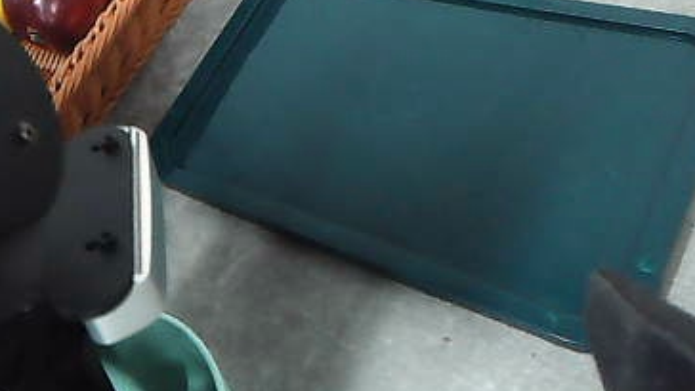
- What's the range from the camera to the basket at <86, 81>? Report lengths in millimeters. Leave out the unit.
= 484
- The tray at <489, 144>: how far in front of the fingers, along the direction the hand points? Report lengths in millimeters. Leave out the unit.
= 259
- If I wanted my jaws lined up with the tray at <489, 144>, how far would I slide sideways? Report lengths in millimeters.
= right: 102
